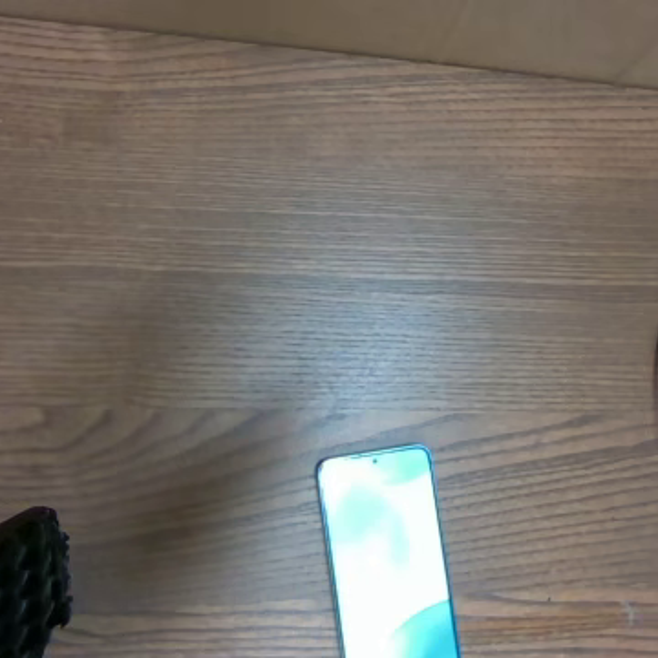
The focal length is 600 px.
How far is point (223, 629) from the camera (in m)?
0.37
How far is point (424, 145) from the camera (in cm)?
43.0
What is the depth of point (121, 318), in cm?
37.9
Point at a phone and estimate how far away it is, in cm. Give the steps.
Pixel: (377, 485)
Edge pixels: (330, 566), (443, 550)
Span in the image = √((443 - 330)² + (566 - 550)²) = 114 px
Actual span ≈ 7.4 cm
Distance from the camera = focal length · actual span / span in the image = 600 · 7.4 / 114 = 38.9 cm
